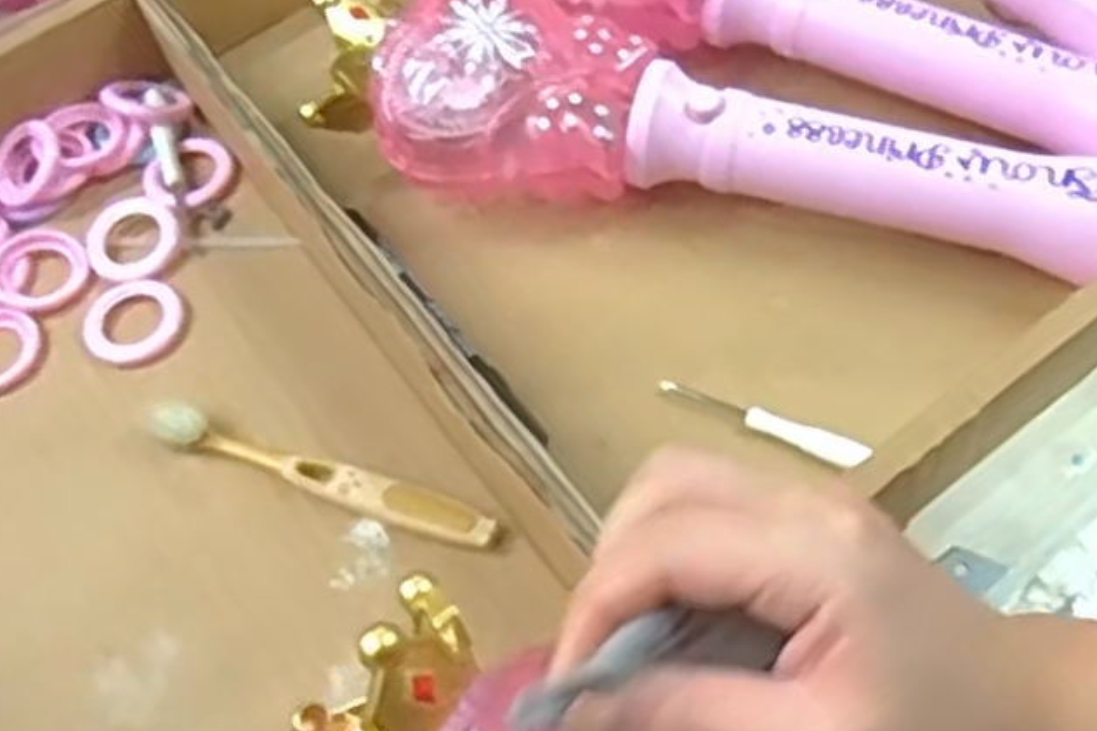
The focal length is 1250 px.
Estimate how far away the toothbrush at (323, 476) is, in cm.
44.4
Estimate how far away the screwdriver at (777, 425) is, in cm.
45.0
